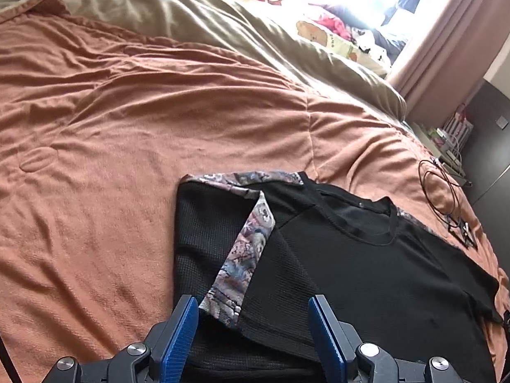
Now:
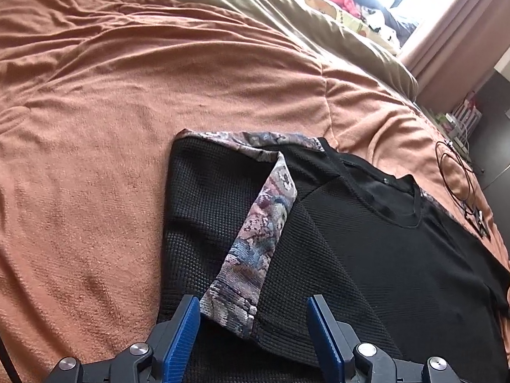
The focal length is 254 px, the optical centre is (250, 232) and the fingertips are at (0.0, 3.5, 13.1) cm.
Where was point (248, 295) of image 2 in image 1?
[234, 298]
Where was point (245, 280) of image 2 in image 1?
[232, 288]
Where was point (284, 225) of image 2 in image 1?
[263, 248]
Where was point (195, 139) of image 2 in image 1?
[195, 183]
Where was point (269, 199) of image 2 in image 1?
[250, 230]
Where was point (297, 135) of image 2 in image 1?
[279, 172]
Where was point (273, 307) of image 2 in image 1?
[254, 308]
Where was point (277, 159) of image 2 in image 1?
[258, 197]
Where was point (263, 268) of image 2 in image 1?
[246, 280]
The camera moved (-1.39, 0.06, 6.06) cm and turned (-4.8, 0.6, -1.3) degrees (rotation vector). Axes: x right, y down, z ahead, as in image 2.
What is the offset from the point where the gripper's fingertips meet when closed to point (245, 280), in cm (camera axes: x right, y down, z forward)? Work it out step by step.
Same point in image 1: (232, 288)
Lens distortion: small
Without the rotation = (232, 288) rotated by (4.8, -0.6, 1.3) degrees = (229, 266)
Disparity in x = 229 - 245 = -16 px
Pixels from centre = 229 - 250 = -21 px
Depth = (focal length · move right - pixels from centre · move ahead) / disparity = (254 · (-1.39) - (-21) · 6.06) / (-16) = (-353.06 - (-127.26)) / (-16) = -225.8 / (-16) = 14.1 cm
Right of the camera = (x - centre x) · depth / focal length = (245 - 250) · 14.1 / 254 = -0.3 cm
Down from the camera = (y - centre y) · depth / focal length = (280 - 232) · 14.1 / 254 = 2.7 cm
From the fingertips = (right, down, depth) - fingertips = (-0.3, 2.7, 14.1) - (0.0, 3.5, 13.1) = (-0.3, -0.8, 1.0) cm
Between the fingers? maybe
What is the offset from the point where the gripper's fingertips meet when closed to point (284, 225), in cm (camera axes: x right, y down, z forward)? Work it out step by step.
Same point in image 1: (263, 248)
Lens distortion: small
Without the rotation = (263, 248) rotated by (4.8, -0.6, 1.3) degrees = (260, 227)
Disparity in x = 260 - 284 = -24 px
Pixels from centre = 260 - 250 = 10 px
Depth = (focal length · move right - pixels from centre · move ahead) / disparity = (254 · (-1.39) - 10 · 6.06) / (-24) = (-353.06 - 60.6) / (-24) = -413.66 / (-24) = 17.2 cm
Right of the camera = (x - centre x) · depth / focal length = (284 - 250) · 17.2 / 254 = 2.3 cm
Down from the camera = (y - centre y) · depth / focal length = (225 - 232) · 17.2 / 254 = -0.5 cm
From the fingertips = (right, down, depth) - fingertips = (2.3, -0.5, 17.2) - (0.0, 3.5, 13.1) = (2.3, -4.0, 4.1) cm
Between the fingers? no
